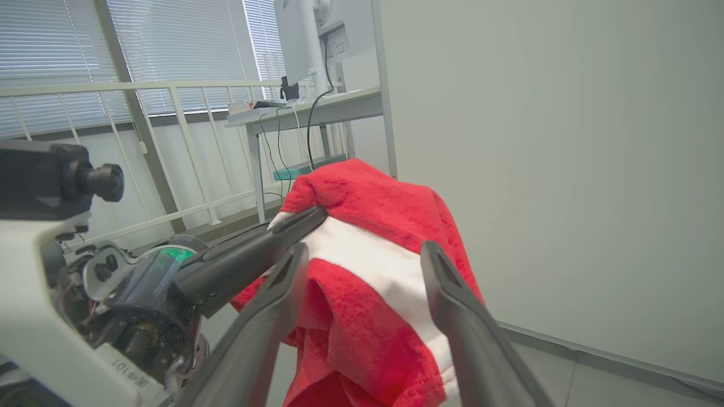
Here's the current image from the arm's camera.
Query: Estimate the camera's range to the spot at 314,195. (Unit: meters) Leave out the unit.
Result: 0.163
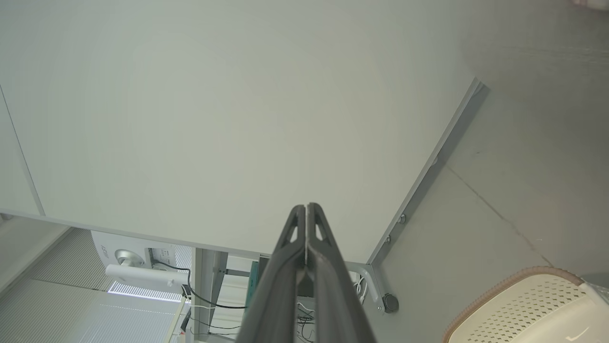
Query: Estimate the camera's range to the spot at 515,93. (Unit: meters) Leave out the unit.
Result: 0.275
